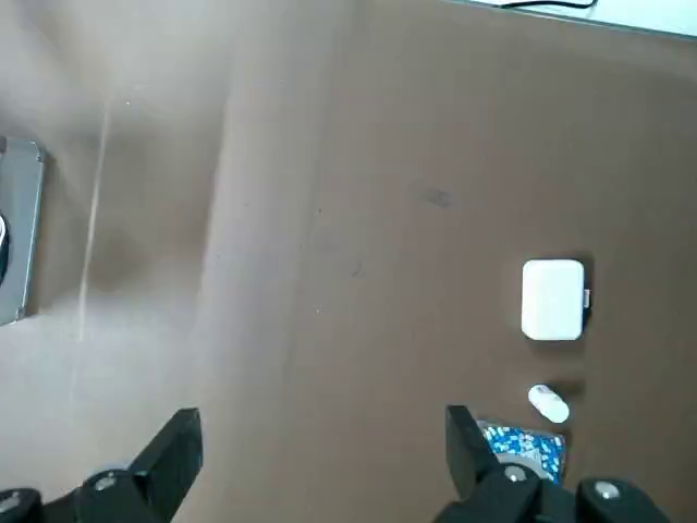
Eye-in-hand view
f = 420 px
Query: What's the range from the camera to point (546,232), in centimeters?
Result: 58.5 centimeters
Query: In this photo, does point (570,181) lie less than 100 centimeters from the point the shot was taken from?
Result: Yes
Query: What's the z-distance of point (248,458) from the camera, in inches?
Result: 24.1 inches
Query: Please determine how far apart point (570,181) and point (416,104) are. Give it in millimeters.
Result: 238 millimeters
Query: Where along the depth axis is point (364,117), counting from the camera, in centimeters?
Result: 57.3 centimeters
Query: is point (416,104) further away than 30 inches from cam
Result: No
